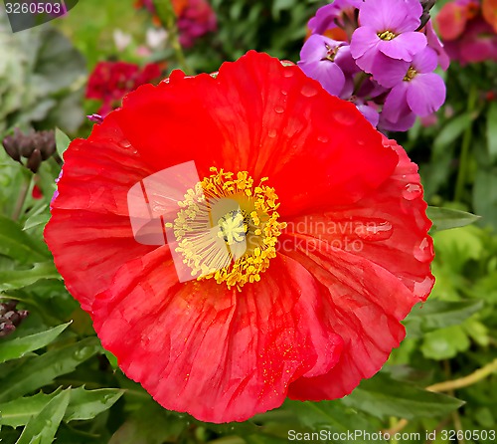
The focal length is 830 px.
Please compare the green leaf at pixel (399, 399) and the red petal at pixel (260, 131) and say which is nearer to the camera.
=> The red petal, I think.
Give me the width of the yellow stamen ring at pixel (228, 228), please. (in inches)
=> 0.9 inches wide.
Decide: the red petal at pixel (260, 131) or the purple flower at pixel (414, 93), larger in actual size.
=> The red petal, by longest dimension.
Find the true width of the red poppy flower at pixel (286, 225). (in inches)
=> roughly 3.0 inches
